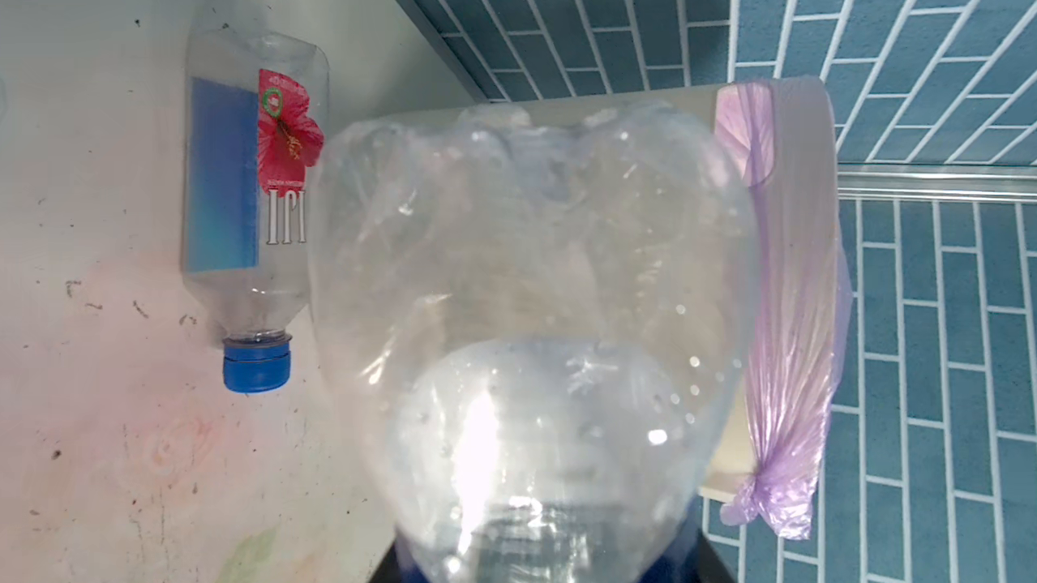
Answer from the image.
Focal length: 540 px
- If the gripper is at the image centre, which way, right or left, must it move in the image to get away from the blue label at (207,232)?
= right
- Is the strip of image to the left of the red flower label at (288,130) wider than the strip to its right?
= no
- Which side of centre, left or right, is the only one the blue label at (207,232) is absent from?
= right
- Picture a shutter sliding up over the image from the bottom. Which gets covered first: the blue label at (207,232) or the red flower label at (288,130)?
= the blue label
